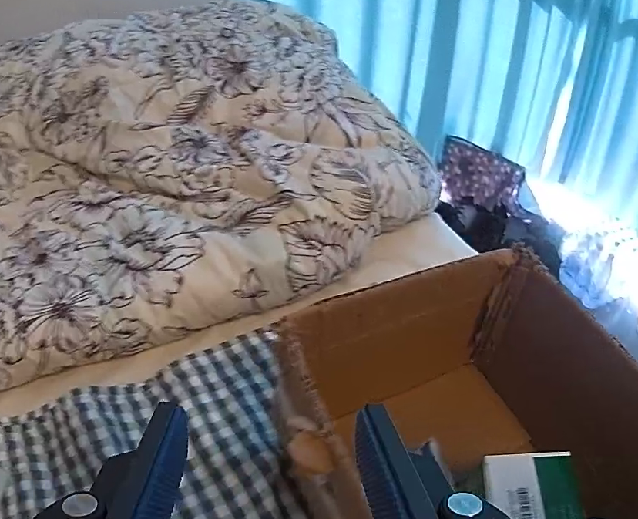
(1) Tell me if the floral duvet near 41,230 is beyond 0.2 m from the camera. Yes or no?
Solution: yes
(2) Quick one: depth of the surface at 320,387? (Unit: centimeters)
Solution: 35.8 cm
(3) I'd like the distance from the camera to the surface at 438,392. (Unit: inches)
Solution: 17.1 in
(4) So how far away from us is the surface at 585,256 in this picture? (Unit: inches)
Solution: 60.4 in
